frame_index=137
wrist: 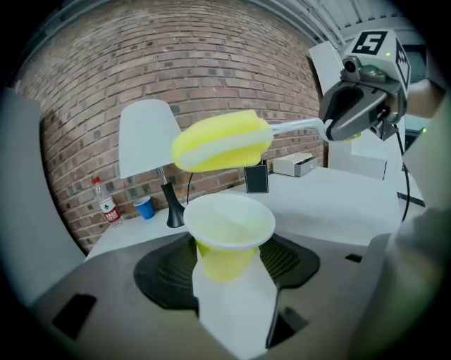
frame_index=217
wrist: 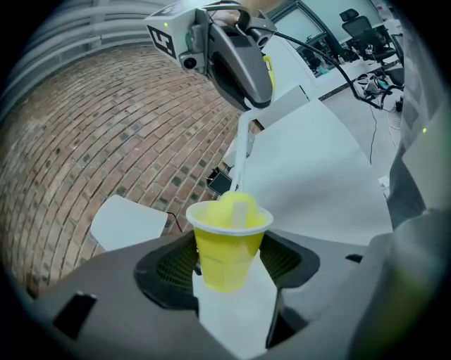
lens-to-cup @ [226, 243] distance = 7.4 cm
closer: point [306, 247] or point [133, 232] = point [306, 247]
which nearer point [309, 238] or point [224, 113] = point [309, 238]
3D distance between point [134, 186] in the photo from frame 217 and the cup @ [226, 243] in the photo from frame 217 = 48.6 cm
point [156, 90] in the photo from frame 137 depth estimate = 31.6 cm
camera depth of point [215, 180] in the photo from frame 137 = 50.3 cm
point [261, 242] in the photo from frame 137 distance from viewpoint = 6.0 cm
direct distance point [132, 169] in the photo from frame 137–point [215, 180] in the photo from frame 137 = 35.5 cm
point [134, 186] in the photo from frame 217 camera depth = 36.8 cm
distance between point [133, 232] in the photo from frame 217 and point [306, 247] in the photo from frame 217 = 30.7 cm
